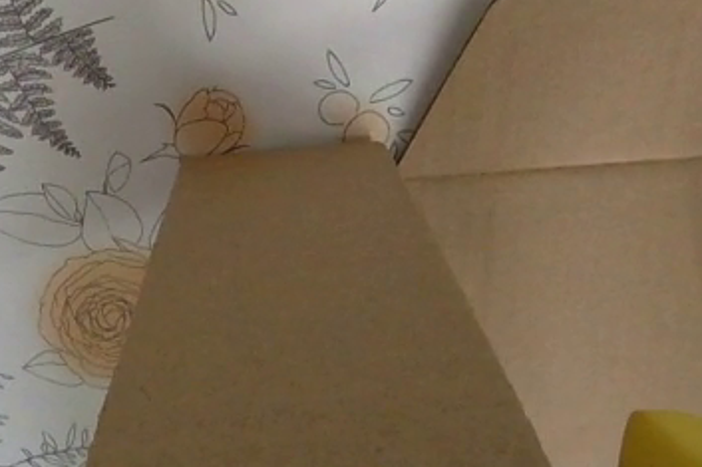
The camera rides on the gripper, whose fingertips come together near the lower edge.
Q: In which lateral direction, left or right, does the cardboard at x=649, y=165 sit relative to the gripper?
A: right
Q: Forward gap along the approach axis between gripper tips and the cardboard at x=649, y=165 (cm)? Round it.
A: 11 centimeters
